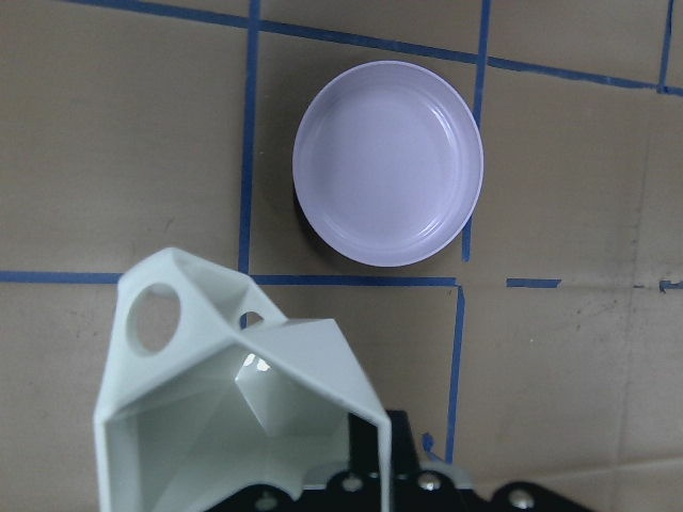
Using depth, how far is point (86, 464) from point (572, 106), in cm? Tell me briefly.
About 62.6 centimeters.
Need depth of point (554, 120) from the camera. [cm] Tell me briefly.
Around 55.3 centimeters.
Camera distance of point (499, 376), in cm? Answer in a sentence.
It's 57.5 centimeters away.
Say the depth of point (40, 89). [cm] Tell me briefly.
41.5 centimeters or so.
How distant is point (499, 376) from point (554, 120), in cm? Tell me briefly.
Around 29.9 centimeters.
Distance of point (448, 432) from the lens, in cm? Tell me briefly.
Estimated at 56.6 centimeters.
